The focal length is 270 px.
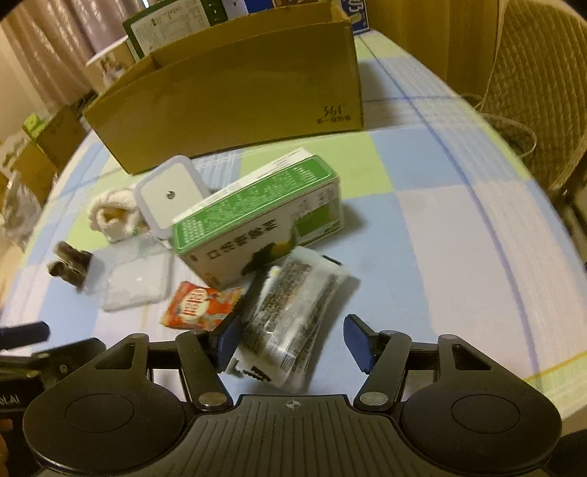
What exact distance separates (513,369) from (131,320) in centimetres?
30.3

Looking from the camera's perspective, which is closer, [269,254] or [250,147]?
[269,254]

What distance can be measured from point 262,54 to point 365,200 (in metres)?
0.17

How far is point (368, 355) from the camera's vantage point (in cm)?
9.6

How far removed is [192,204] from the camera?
0.23 meters

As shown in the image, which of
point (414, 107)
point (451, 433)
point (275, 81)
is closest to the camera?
point (451, 433)

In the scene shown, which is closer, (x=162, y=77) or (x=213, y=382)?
(x=213, y=382)

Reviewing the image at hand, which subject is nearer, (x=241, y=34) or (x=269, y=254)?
(x=269, y=254)

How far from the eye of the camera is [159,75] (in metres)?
0.21

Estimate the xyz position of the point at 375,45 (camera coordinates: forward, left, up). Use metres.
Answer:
(0.435, -0.176, 0.436)

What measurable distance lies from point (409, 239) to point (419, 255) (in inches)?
0.65

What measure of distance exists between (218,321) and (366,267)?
0.360 feet

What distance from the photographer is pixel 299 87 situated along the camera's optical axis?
23.6 centimetres

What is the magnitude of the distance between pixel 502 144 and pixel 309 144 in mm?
232

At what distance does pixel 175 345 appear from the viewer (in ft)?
0.28

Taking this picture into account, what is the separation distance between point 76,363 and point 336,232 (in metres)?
0.20

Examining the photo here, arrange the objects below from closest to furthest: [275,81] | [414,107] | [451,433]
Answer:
1. [451,433]
2. [275,81]
3. [414,107]

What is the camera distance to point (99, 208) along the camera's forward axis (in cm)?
23.8

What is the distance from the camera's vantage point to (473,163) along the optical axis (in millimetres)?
223

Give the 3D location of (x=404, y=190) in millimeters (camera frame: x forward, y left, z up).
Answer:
(222, -98, 54)

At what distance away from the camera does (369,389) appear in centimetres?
6.1

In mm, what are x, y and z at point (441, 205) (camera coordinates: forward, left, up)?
(206, -126, 40)

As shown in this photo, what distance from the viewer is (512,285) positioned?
154mm
